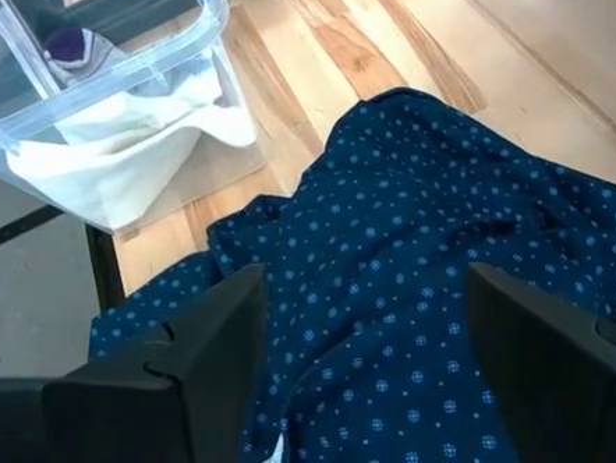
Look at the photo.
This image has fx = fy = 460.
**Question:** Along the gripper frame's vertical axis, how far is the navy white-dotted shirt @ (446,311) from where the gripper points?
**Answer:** Down: 5.5 cm.

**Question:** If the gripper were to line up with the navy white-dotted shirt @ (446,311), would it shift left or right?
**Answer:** Right.

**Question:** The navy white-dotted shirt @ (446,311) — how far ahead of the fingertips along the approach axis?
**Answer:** Roughly 7.4 cm.

